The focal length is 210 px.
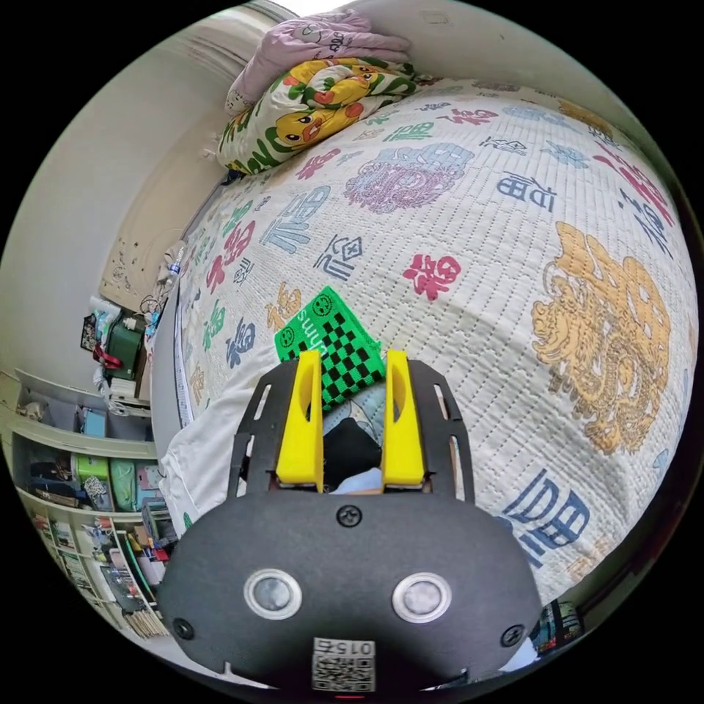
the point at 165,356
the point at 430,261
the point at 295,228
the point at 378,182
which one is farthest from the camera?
the point at 165,356

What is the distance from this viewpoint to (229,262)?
22.11 inches

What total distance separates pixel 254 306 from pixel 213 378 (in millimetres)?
216

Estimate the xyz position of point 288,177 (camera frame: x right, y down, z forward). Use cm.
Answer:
(-21.8, -61.4, 54.4)

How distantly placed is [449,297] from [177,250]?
210.4cm

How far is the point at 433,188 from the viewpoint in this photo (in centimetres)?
24.4

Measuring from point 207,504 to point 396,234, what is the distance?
0.716 meters

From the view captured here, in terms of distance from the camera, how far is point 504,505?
0.138 metres

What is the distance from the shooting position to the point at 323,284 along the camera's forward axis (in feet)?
1.014

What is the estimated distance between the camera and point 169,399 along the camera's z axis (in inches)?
25.16

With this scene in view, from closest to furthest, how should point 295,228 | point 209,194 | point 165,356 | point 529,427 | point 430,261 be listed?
point 529,427 < point 430,261 < point 295,228 < point 165,356 < point 209,194

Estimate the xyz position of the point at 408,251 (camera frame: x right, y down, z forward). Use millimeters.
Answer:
(74, -134, 245)

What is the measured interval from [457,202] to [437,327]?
0.626 feet

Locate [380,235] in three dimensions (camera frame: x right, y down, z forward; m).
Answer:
(0.043, -0.174, 0.272)

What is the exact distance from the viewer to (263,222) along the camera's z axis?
1.662ft

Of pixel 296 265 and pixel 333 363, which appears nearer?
pixel 333 363

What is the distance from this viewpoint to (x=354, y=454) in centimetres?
20.5

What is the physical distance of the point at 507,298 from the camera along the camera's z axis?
6.89 inches

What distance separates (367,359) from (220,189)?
7.502ft

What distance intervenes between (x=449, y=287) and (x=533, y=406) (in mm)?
152

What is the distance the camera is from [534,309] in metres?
0.158

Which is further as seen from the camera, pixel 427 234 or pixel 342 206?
pixel 342 206
